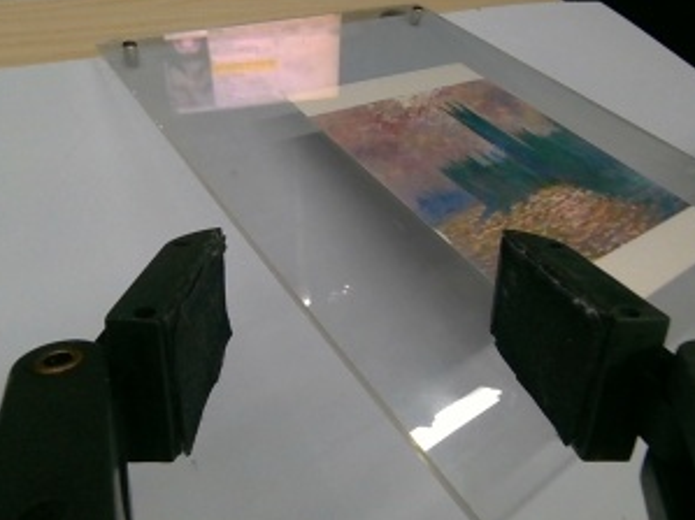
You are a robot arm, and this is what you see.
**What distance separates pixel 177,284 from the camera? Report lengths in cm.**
~7.9 cm

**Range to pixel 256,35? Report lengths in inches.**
~13.3 in

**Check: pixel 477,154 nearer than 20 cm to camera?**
no

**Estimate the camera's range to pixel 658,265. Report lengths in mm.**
~216 mm

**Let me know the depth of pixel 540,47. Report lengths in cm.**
~44.3 cm

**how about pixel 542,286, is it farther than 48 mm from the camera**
yes

